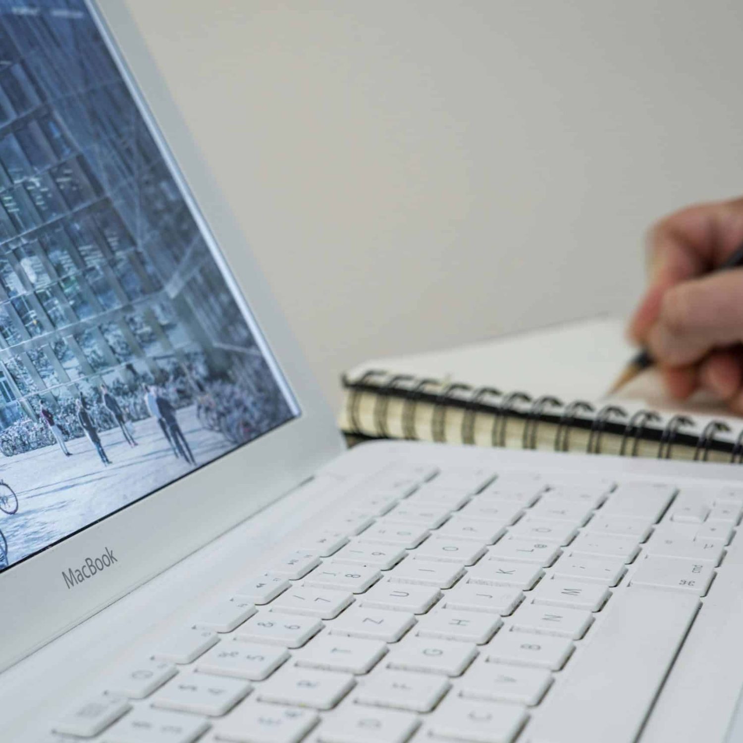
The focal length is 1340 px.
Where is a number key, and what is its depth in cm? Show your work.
Pixel: (279, 629)
Opposite edges: (239, 629), (322, 628)
Span in pixels = √((322 − 239)² + (629 − 628)²) = 83 px
Physical span ≈ 1.5 cm
Distance from the camera = focal length × physical span ÷ span in pixels = 1340 × 1.5 ÷ 83 = 24.2 cm
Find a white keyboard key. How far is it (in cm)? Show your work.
Pixel: (305, 687)
Opposite edges: (256, 689), (353, 686)
Span in pixels = √((353 − 256)² + (689 − 686)²) = 97 px
Physical span ≈ 1.6 cm
Distance from the camera = focal length × physical span ÷ span in pixels = 1340 × 1.6 ÷ 97 = 22.1 cm
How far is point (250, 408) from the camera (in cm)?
32.0
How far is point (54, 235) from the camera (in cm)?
28.1
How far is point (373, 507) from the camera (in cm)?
30.1
